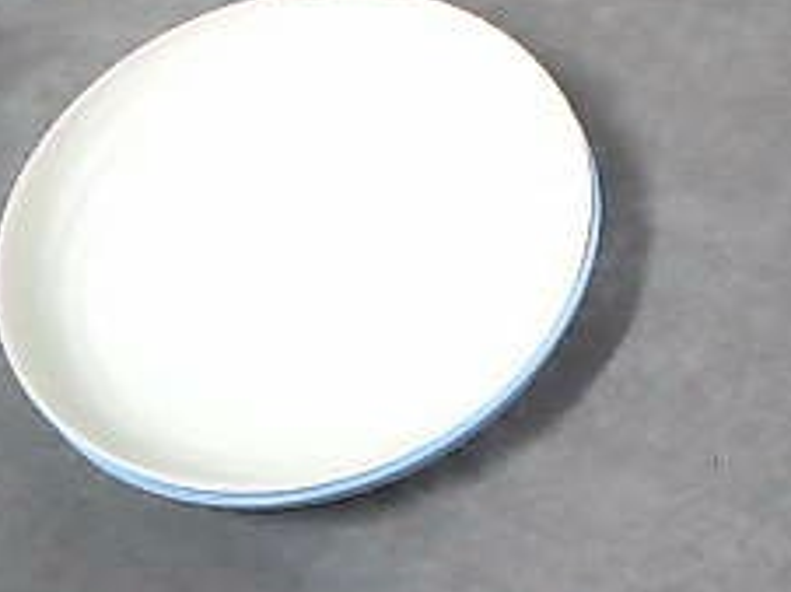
The real width of the white plate is roughly 7.9 inches.
